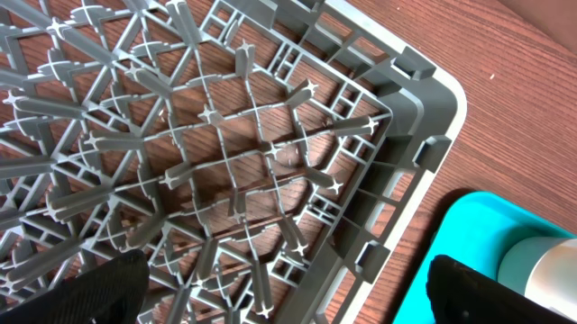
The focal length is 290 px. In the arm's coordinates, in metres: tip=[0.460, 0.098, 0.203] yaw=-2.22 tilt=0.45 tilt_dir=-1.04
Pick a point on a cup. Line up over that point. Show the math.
Cup: pixel (541, 265)
Going straight down, the gripper lands at: (251, 188)
Error right in the picture ≈ 0.295 m
Error up in the picture ≈ -0.076 m
Picture right, in the arm's axes = (cos(yaw), sin(yaw)) = (cos(-2.22), sin(-2.22)) = (-0.605, -0.797)
Picture up, in the arm's axes = (-sin(yaw), cos(yaw)) = (0.797, -0.605)
Move = error right × picture right + error up × picture up = 0.295 × (-0.605, -0.797) + (-0.076) × (0.797, -0.605) = (-0.239, -0.189) m
New position = tip + move = (0.460, 0.098) + (-0.239, -0.189) = (0.221, -0.091) m
Length of the move = √((-0.239)² + (-0.189)²) = 0.305 m
Lined up to begin with (within 0.02 m)? 0.305 ≥ 0.02, so no
